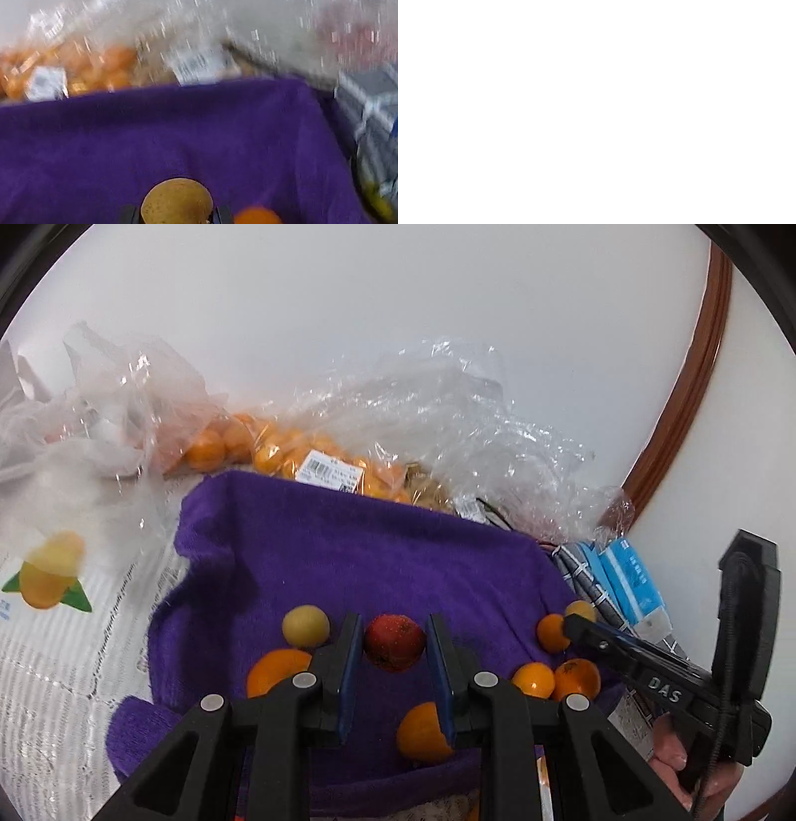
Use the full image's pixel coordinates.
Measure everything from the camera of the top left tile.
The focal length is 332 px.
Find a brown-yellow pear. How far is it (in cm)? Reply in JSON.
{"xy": [178, 214], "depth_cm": 11.1}
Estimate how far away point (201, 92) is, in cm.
24.8
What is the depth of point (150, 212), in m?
0.11
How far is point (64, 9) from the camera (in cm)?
35.9
